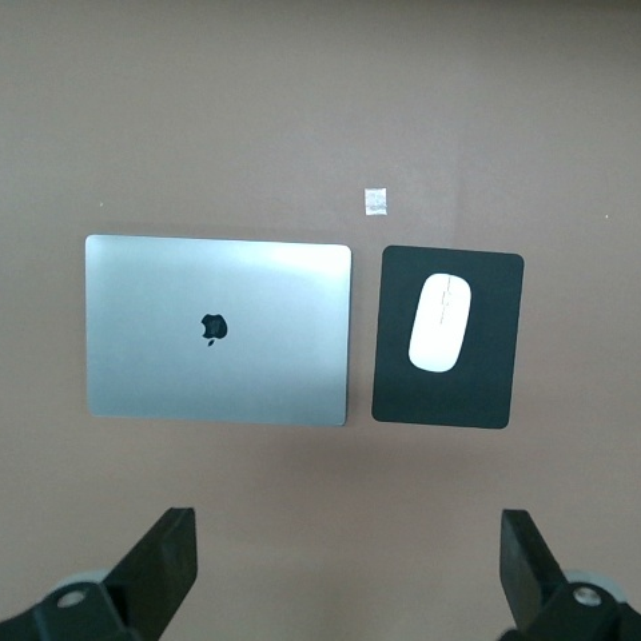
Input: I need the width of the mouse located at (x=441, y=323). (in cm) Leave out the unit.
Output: 5.9
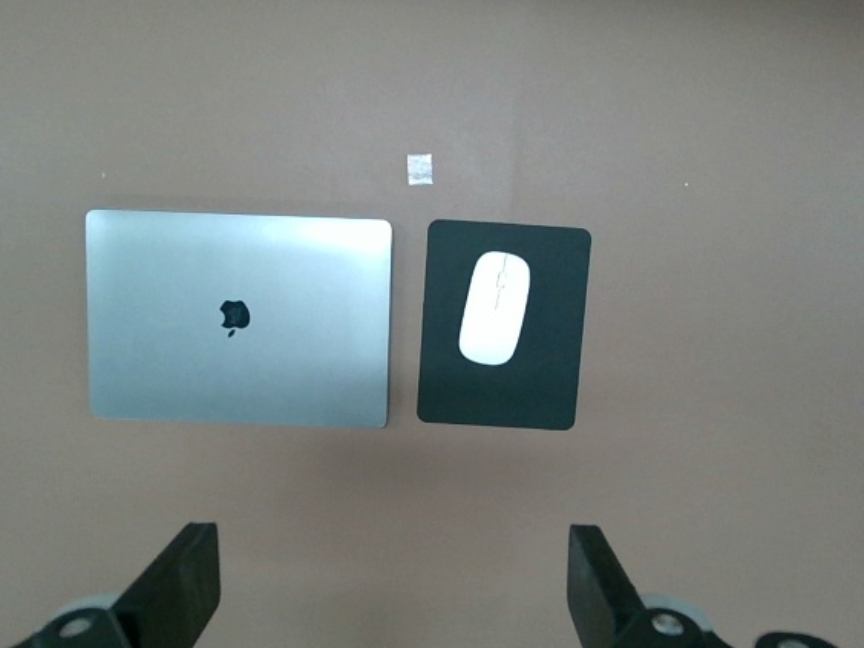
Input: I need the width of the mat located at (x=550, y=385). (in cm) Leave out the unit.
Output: 16.2
